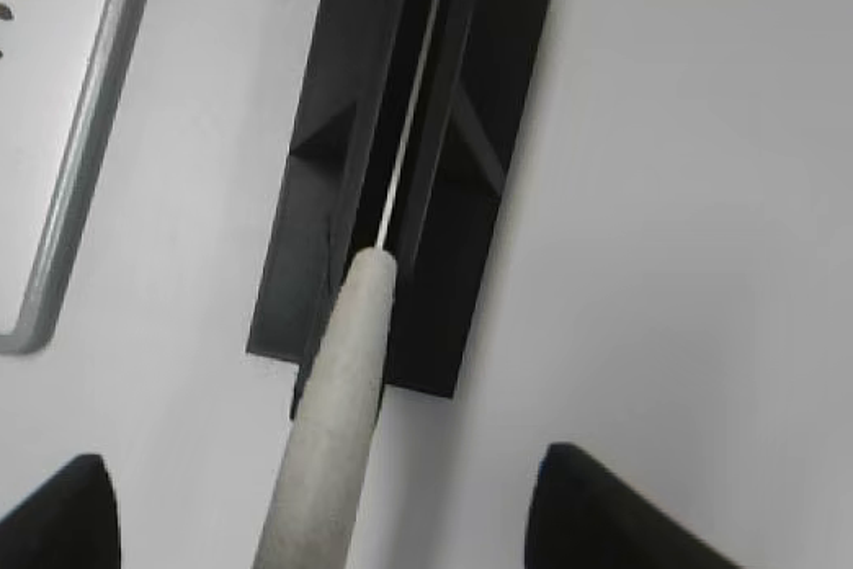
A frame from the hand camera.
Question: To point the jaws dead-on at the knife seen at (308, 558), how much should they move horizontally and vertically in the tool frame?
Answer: 0.3 centimeters to the left / 2.9 centimeters down.

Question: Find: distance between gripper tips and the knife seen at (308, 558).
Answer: 3.8 centimeters.

